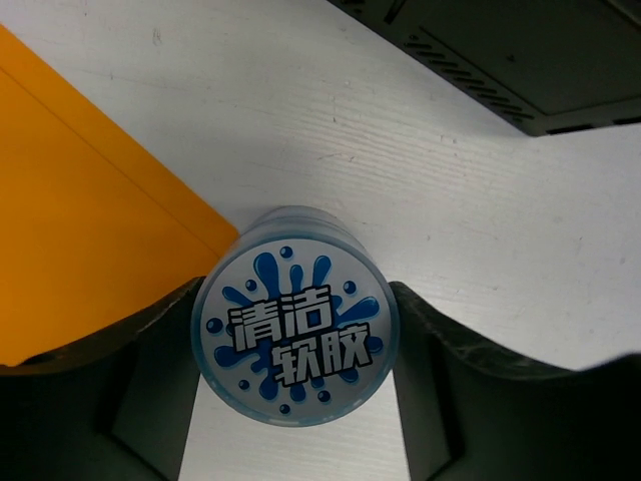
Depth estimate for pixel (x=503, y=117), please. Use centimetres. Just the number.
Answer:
17.7
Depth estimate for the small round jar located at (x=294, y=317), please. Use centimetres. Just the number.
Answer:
11.9
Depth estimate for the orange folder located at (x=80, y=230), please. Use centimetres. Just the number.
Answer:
17.9
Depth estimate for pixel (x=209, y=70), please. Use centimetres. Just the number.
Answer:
17.0
